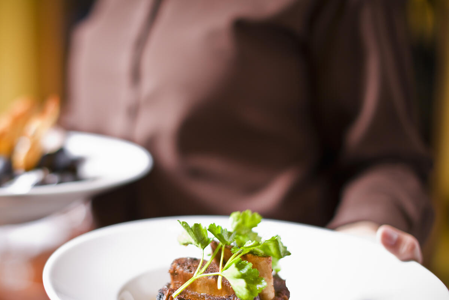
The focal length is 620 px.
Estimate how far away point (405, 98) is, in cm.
65.7
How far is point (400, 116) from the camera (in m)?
0.642
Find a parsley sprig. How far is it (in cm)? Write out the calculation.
Pixel: (239, 248)
Endpoints: (179, 240), (288, 255)
Size in the image = √((288 − 179)² + (255 − 240)²) = 110 px
Actual size ≈ 7.4 cm
Depth = focal length × actual size / size in the image = 620 × 7.4 / 110 = 41.7 cm
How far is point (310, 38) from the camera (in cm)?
65.8
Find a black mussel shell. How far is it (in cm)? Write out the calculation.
Pixel: (59, 161)
Endpoints: (39, 161), (80, 161)
Size in the image = 80 − 39 = 41 px
Actual size ≈ 4.8 cm
Depth = focal length × actual size / size in the image = 620 × 4.8 / 41 = 72.6 cm
